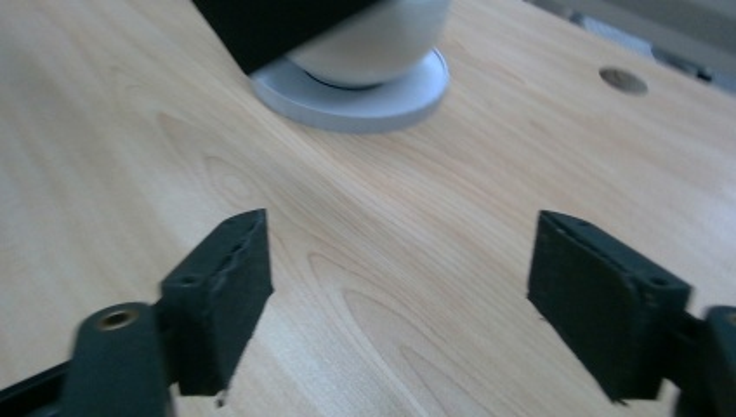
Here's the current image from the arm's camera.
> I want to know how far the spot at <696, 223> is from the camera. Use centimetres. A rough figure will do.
About 26 cm
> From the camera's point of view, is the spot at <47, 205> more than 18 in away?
Nope
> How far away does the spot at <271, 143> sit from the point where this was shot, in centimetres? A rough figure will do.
About 25 cm
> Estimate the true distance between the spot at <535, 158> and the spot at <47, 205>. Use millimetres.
About 309 mm
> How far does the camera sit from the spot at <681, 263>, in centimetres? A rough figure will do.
About 23 cm
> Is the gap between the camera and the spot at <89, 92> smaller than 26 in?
Yep
